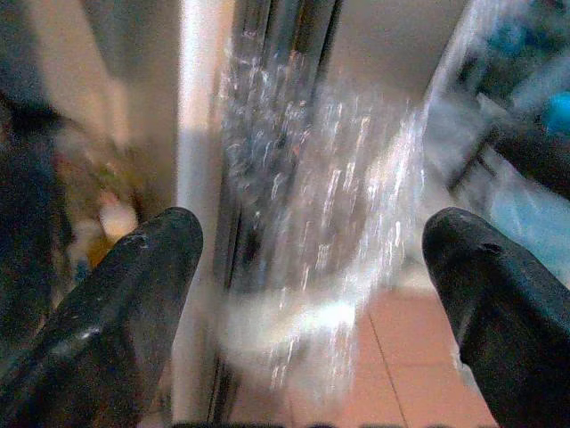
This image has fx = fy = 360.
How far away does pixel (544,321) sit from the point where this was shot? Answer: About 6.0 cm from the camera.
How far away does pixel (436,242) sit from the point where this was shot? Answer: About 9.6 cm from the camera.
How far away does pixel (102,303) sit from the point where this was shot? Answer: About 6.1 cm from the camera.
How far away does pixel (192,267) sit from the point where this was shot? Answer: About 10.2 cm from the camera.
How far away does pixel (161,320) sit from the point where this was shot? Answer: About 7.8 cm from the camera.
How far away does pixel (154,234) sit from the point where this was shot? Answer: About 7.9 cm from the camera.
